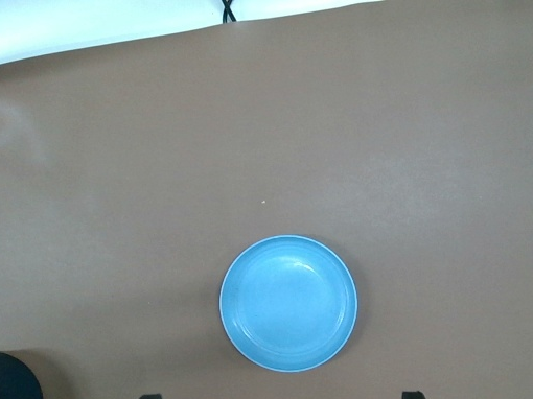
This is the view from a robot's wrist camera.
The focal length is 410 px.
Input: Find the true width of the light-blue plate near <287, 300>.
Output: Approximately 199 millimetres.
Input: I'd like the distance from the camera to the light-blue plate near <287, 300>.
Output: It's roughly 597 millimetres from the lens.
